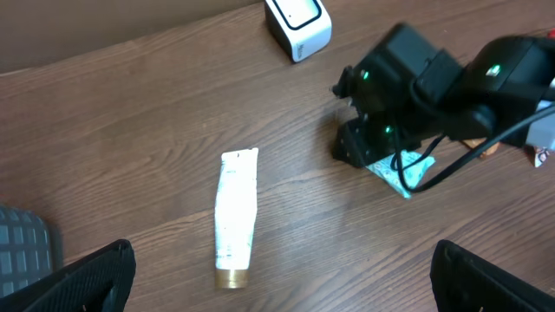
Question: In this image, which is closer: the surface at (400, 55) or the surface at (218, 101)?
Answer: It looks like the surface at (400, 55) is nearer.

Question: In this image, which is closer: the surface at (27, 40) or the surface at (433, 250)?
Answer: It looks like the surface at (433, 250) is nearer.

Question: In this image, which is closer: the surface at (267, 128) or the surface at (225, 275)?
Answer: It looks like the surface at (225, 275) is nearer.

Question: Please compute the straight-line distance between the surface at (267, 128) and the surface at (433, 250). (in inches) Round it.
Answer: Roughly 14 inches in a straight line.

Question: Report the depth value at the surface at (42, 157). (in inches) Round it.
Answer: The depth is 20 inches.

Question: Judging from the image, how far is the surface at (218, 101) from the surface at (27, 40), in inches? Round it.
Answer: My estimate is 15 inches.

Question: How much is the distance from the surface at (400, 55) to the surface at (42, 157), in inches? Round it.
Answer: That's roughly 24 inches.

